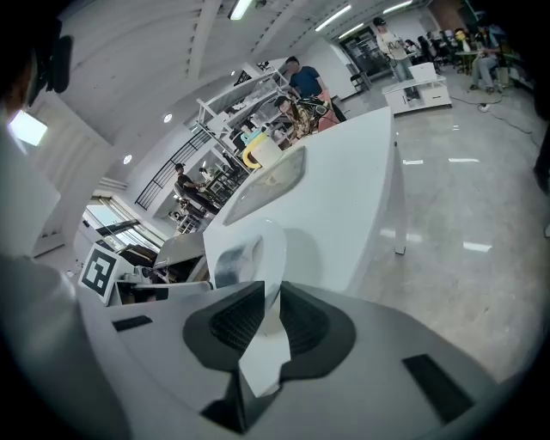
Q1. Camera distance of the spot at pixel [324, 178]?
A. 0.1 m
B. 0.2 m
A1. B

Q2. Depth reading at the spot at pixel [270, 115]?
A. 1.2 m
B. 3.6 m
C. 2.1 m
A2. C

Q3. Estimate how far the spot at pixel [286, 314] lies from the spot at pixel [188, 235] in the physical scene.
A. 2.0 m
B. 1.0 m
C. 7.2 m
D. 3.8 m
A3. D

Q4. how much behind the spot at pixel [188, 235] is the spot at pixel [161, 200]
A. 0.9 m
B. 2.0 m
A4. B

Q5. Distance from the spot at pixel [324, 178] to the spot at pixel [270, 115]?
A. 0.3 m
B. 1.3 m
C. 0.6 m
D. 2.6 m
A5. D

